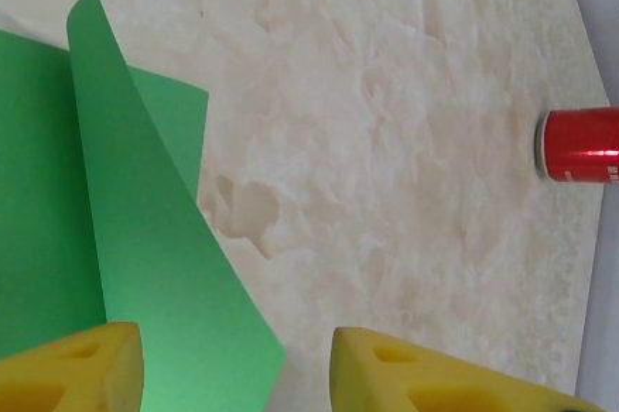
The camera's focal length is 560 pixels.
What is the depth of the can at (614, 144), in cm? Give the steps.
Real size ≈ 6.2 cm
Edge pixels: (614, 107), (614, 182)
Size in the image = 182 − 107 = 75 px
Distance = focal length × real size / size in the image = 560 × 6.2 / 75 = 46.3 cm
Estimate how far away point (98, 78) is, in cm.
14.4
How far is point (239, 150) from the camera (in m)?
0.221
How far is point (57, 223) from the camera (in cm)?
16.4
